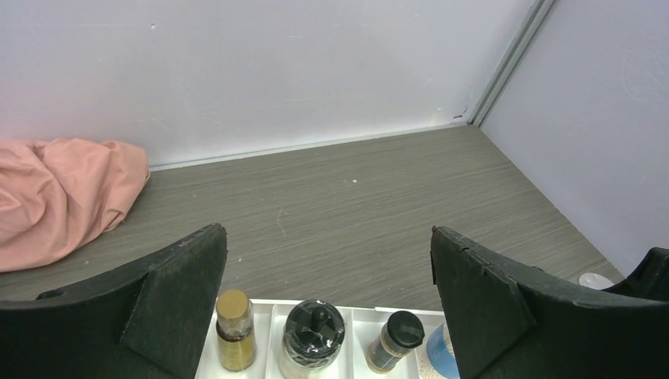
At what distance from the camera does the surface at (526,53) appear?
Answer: approximately 74.2 cm
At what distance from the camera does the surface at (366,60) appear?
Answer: approximately 62.9 cm
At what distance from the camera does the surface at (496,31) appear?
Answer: approximately 70.4 cm
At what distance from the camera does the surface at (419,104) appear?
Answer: approximately 77.0 cm
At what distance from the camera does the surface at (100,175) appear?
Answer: approximately 47.6 cm
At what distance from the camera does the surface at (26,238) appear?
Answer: approximately 42.2 cm
